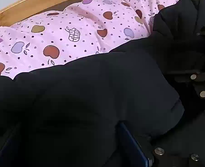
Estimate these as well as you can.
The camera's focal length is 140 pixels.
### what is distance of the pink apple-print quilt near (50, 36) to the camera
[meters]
0.157

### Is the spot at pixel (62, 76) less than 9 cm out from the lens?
Nope

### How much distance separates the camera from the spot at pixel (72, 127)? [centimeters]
9.5

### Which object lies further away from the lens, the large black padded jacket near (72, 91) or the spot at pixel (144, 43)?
spot at pixel (144, 43)

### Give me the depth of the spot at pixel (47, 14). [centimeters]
18.4

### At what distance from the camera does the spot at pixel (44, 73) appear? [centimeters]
11.2

